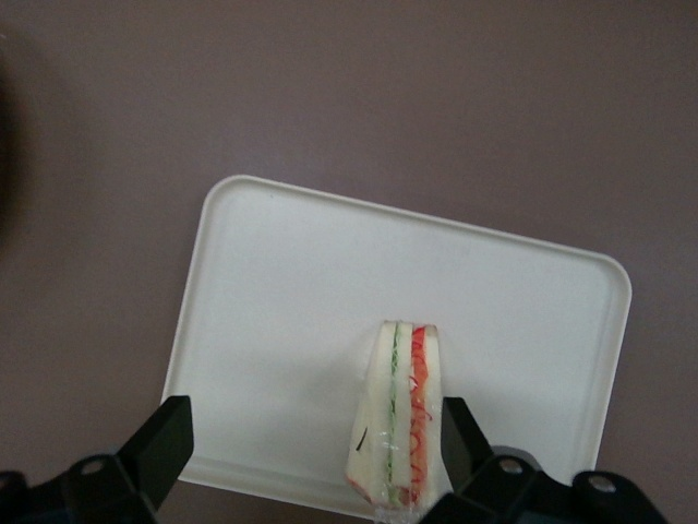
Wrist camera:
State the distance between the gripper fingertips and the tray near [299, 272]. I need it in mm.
about 214mm
